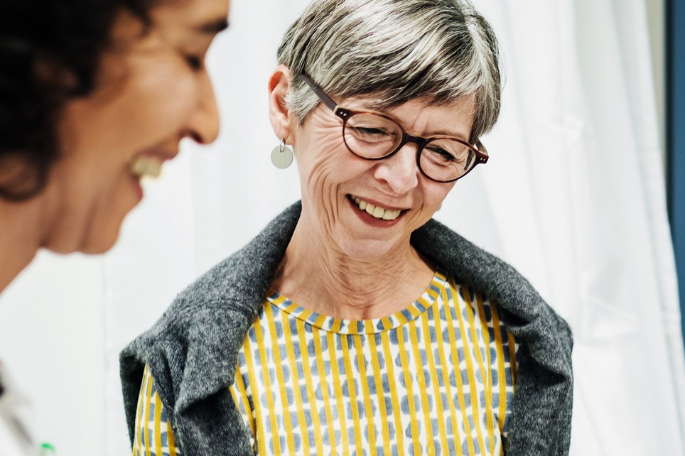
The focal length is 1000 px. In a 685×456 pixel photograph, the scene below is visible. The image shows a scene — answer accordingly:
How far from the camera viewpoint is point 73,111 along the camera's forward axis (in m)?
0.54

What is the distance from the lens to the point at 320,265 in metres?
1.16

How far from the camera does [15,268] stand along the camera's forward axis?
1.94 feet

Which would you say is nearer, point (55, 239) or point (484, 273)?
point (55, 239)

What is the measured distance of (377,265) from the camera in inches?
45.5

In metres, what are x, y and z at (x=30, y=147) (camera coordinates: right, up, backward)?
(-0.16, 0.04, -0.52)

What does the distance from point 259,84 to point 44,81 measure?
1.05m

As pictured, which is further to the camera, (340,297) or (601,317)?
(601,317)

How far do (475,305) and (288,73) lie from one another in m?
0.36

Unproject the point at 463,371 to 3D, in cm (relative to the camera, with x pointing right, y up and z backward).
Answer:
(14, -17, -117)

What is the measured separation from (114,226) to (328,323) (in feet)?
1.84

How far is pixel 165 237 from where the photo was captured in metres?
1.48

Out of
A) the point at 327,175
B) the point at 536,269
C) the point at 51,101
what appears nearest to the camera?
the point at 51,101

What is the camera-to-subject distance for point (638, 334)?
1.87m

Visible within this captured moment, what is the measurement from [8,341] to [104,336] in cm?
15

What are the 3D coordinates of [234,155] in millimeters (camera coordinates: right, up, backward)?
(-164, 110, -1542)

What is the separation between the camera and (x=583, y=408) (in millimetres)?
1696

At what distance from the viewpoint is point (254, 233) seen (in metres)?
1.57

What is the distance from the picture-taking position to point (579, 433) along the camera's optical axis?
1683 mm

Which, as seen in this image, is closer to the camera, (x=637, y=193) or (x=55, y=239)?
(x=55, y=239)

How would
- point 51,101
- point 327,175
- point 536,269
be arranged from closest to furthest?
point 51,101 < point 327,175 < point 536,269

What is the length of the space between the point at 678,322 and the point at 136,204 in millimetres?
1536

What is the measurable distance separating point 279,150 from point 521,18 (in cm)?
72
